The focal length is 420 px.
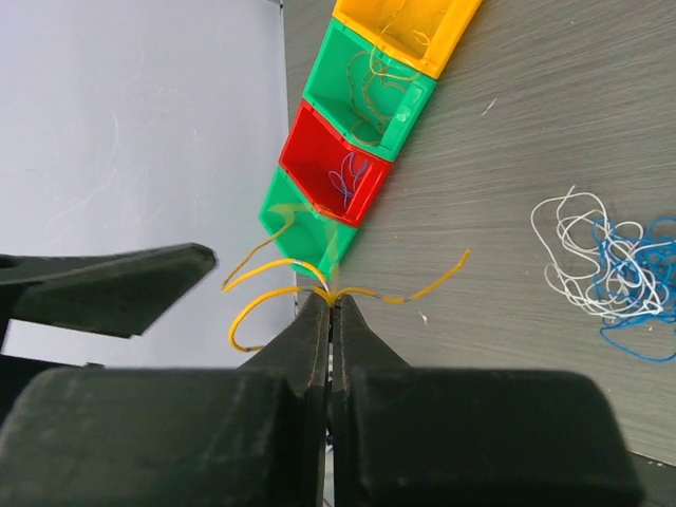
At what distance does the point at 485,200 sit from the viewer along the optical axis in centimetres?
50.8

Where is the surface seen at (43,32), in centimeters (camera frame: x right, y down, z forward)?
(-44.0, -32.9, 61.0)

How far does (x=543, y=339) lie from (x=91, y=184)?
27.21 inches

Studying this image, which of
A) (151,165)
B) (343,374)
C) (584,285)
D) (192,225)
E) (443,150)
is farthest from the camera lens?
(192,225)

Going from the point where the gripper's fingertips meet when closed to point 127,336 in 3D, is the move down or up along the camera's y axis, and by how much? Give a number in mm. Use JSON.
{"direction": "down", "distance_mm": 23}

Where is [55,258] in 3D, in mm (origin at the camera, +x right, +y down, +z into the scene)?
(-119, 2, 172)

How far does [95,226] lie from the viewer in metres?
0.66

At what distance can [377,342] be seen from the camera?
97mm

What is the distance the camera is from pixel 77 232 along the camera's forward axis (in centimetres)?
64.7

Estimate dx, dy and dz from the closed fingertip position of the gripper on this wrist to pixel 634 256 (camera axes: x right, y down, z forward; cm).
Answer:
(28.5, -1.5, 24.2)

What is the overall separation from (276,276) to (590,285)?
2.011 ft

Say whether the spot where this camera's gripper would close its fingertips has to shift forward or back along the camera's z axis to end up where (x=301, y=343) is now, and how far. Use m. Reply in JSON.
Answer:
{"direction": "back", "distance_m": 0.053}

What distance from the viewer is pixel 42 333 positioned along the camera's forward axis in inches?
23.88

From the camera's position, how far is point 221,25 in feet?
2.58

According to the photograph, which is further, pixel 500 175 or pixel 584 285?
pixel 500 175

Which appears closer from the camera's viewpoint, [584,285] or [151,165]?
[584,285]

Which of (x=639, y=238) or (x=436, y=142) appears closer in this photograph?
(x=639, y=238)

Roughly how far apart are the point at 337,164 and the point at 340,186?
0.04 m

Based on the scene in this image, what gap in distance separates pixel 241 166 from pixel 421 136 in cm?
40.3

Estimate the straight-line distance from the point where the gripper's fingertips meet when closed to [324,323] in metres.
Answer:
0.04

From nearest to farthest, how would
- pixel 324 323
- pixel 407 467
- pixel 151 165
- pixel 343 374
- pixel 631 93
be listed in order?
pixel 407 467
pixel 343 374
pixel 324 323
pixel 631 93
pixel 151 165

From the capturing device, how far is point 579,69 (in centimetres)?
41.8

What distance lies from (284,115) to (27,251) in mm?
511

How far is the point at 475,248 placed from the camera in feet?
1.72

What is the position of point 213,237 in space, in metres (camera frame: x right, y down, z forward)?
(-0.242, -0.031, 0.797)

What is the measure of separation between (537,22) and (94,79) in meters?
0.64

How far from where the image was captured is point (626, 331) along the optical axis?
15.93 inches
